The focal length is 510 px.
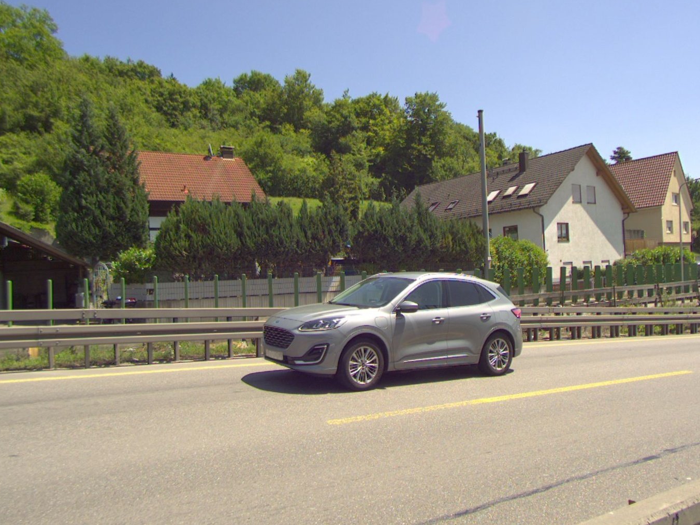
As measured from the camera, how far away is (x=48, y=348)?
25.7 ft

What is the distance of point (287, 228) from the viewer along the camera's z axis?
20147mm

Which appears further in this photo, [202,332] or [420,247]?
[420,247]

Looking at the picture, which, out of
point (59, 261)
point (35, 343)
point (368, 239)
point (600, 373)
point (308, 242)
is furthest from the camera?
point (59, 261)

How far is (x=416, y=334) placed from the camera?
753cm

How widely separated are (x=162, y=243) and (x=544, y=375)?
14.0 metres

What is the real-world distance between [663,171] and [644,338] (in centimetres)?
4447

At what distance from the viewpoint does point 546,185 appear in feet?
118

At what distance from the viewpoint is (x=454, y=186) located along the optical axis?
4583cm

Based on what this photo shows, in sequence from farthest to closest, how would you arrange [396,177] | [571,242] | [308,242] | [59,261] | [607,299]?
[396,177], [571,242], [59,261], [308,242], [607,299]

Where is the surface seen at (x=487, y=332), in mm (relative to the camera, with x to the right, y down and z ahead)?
(2241, 1096, 8386)

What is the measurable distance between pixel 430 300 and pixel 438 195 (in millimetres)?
39125

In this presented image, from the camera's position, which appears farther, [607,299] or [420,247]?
[420,247]

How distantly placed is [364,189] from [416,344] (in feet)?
192

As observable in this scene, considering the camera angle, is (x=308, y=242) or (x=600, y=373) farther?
(x=308, y=242)

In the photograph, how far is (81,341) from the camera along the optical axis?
7.90 meters

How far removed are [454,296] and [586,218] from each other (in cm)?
3524

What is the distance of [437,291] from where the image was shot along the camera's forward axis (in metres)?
9.26

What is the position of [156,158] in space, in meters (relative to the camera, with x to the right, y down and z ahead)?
(-12.69, -6.52, 32.99)

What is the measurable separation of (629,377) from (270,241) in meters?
13.9

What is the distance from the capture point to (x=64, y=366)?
25.6 feet

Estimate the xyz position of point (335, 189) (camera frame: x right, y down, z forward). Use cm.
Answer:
(-101, -477, 3507)

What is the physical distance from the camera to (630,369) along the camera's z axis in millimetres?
9031
